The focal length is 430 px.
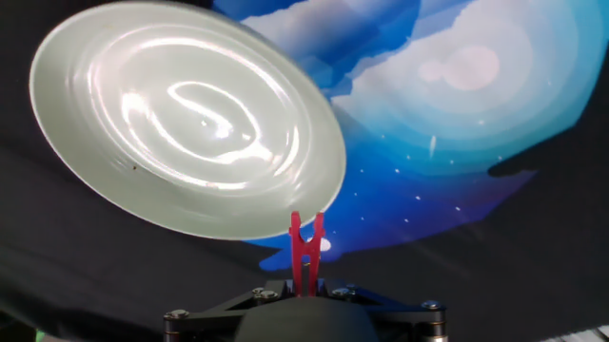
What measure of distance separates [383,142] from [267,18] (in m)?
0.112

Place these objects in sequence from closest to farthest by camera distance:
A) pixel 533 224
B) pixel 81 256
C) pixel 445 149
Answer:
pixel 445 149 → pixel 533 224 → pixel 81 256

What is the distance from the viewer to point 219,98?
0.277 meters

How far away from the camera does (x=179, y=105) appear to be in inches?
11.26

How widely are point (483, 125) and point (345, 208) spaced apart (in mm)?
127

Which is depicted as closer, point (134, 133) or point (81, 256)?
point (134, 133)

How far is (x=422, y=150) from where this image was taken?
293 mm

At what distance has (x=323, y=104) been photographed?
0.239 meters

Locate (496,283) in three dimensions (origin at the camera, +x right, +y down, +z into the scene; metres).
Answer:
(0.177, 0.100, 0.406)

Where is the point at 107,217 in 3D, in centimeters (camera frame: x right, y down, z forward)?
(-19.0, 3.8, 40.7)

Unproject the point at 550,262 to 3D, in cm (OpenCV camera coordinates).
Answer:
(20.8, 7.4, 37.0)

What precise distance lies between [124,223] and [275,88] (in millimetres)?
236

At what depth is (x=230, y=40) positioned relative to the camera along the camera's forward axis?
237 mm

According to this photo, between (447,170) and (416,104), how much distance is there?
64 mm

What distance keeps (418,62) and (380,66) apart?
0.070ft

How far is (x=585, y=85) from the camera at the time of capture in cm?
24.1

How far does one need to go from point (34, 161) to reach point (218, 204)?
0.157 meters

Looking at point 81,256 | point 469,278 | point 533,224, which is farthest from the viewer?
point 81,256

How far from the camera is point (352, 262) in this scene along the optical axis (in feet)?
1.353

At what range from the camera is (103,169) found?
12.72 inches

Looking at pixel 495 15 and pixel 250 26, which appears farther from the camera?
pixel 250 26

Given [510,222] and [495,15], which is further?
[510,222]

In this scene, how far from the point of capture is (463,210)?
0.334 metres
